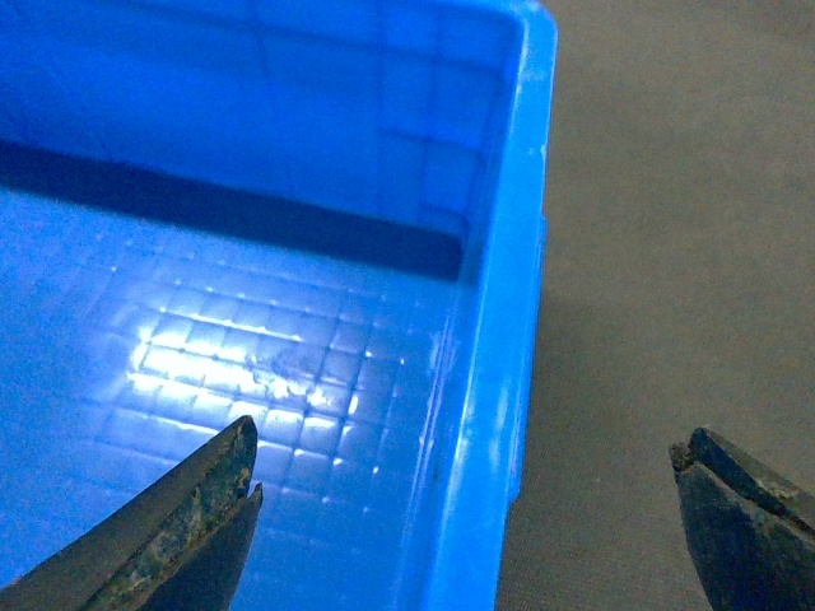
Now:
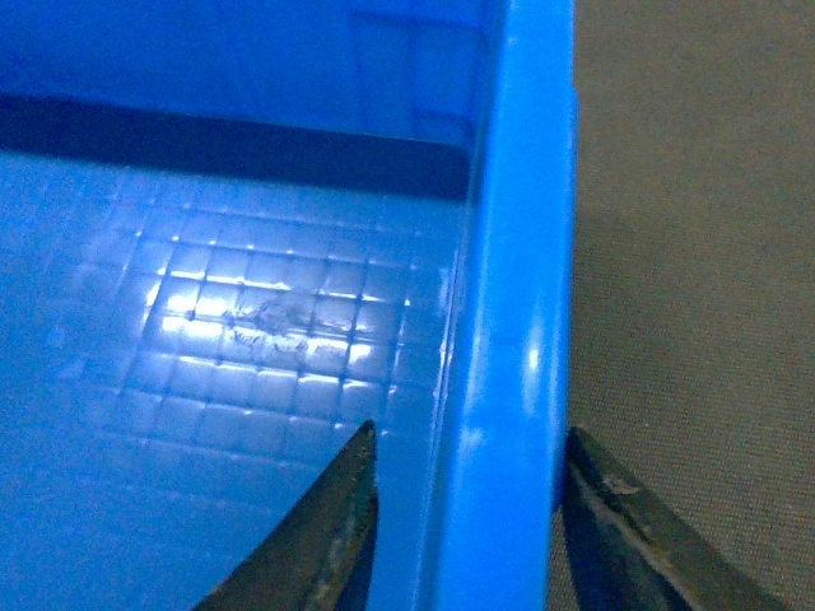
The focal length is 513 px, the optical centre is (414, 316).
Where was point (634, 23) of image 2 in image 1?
[604, 147]
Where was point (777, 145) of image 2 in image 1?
[714, 256]
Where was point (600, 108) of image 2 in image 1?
[573, 213]
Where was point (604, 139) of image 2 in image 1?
[574, 239]
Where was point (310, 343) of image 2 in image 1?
[317, 388]
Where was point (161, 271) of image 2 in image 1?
[193, 316]
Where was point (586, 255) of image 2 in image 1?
[554, 333]
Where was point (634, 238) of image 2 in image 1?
[595, 322]
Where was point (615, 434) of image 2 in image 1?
[570, 485]
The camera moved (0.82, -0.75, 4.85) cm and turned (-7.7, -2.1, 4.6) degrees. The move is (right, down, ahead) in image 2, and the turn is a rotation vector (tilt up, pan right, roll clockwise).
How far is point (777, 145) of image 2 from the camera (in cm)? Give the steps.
Same point in image 1: (714, 256)
Lens distortion: small
With the camera's turn undone = (714, 256) rotated by (7.7, 2.1, -4.6) degrees = (740, 156)
Parallax in x = 740 - 777 = -37 px
Pixels from centre = 740 - 414 = 326 px
Depth = (focal length · move right - pixels from centre · move ahead) / parallax = (513 · 0.82 - 326 · 4.85) / (-37) = (420.66 - 1581.1) / (-37) = -1160.44 / (-37) = 31.4 cm
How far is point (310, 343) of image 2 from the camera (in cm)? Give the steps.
Same point in image 1: (317, 388)
Lens distortion: small
With the camera's turn undone = (317, 388) rotated by (7.7, 2.1, -4.6) degrees = (341, 325)
Parallax in x = 341 - 310 = 31 px
Pixels from centre = 341 - 414 = -73 px
Depth = (focal length · move right - pixels from centre · move ahead) / parallax = (513 · 0.82 - (-73) · 4.85) / 31 = (420.66 - (-354.05)) / 31 = 774.71 / 31 = 25.0 cm
